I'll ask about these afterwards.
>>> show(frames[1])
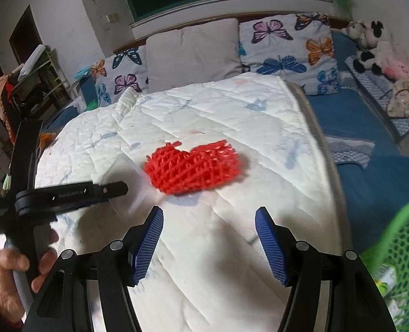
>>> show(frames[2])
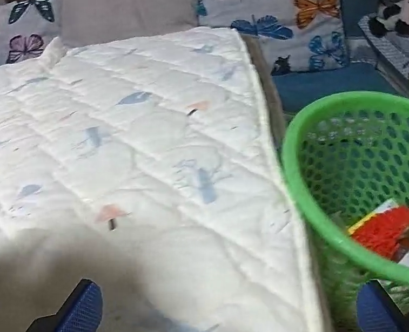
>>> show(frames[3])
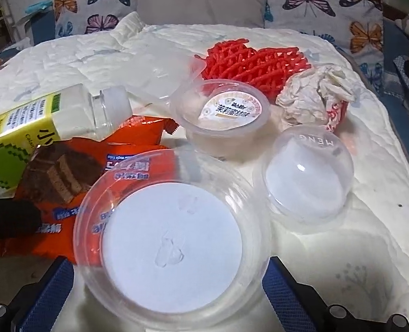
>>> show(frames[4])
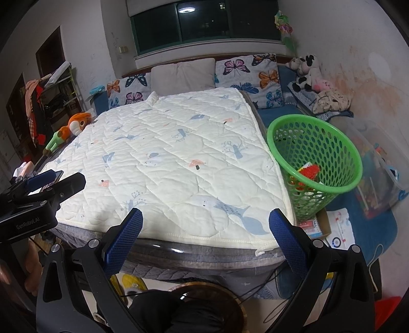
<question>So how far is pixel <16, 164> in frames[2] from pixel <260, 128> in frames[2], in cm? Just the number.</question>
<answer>28.7</answer>
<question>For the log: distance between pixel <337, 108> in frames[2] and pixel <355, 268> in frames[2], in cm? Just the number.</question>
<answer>19.9</answer>
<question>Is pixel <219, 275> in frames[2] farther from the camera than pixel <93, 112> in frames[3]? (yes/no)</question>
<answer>yes</answer>
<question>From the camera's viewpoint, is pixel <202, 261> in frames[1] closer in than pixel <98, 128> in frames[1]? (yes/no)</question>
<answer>yes</answer>
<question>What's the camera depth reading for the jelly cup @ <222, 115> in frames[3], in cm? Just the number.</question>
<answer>18.1</answer>
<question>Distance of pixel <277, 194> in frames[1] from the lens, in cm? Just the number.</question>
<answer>17.8</answer>
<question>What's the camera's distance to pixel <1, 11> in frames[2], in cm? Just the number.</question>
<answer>115.5</answer>
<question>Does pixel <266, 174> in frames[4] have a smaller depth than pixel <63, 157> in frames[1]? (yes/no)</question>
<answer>yes</answer>
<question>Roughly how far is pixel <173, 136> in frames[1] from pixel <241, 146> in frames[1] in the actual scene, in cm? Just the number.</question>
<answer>11.6</answer>
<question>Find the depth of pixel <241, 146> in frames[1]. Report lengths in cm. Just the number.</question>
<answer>23.9</answer>
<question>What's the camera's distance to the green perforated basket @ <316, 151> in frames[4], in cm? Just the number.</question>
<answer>41.6</answer>
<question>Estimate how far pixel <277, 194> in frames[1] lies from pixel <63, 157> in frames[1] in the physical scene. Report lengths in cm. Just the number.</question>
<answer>50.4</answer>
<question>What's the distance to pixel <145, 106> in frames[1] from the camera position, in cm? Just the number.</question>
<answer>40.7</answer>
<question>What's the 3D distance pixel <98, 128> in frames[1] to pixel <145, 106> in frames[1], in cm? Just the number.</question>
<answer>13.8</answer>
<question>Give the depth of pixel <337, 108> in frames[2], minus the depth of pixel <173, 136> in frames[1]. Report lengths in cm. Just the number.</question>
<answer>8.0</answer>
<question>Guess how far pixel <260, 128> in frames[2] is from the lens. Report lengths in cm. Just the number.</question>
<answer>35.5</answer>
